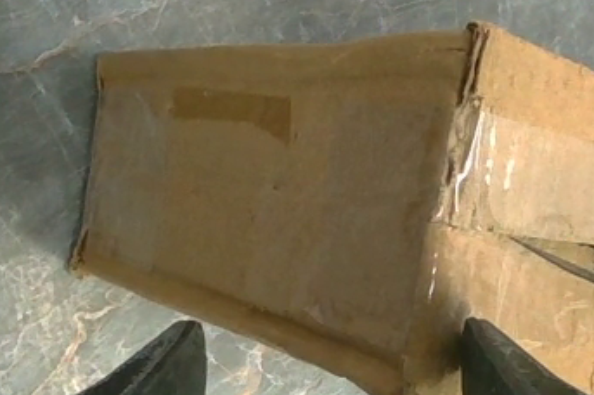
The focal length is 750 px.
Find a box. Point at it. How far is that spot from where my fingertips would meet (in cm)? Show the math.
Where the fingertips would meet: pixel (329, 333), depth ~ 14.9 cm
Box: pixel (324, 177), depth ~ 15.8 cm
Ahead = object depth - fingertip depth = 15.8 - 14.9 = 0.9 cm
Right of the fingertips ~ -0.1 cm
Down from the fingertips ~ -3.2 cm
Total distance = sqrt(ahead**2 + right**2 + down**2) = sqrt(0.9**2 + (-0.1)**2 + (-3.2)**2) = 3.3 cm
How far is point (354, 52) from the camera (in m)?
0.154
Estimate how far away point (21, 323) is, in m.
0.255
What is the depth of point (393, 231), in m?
0.142
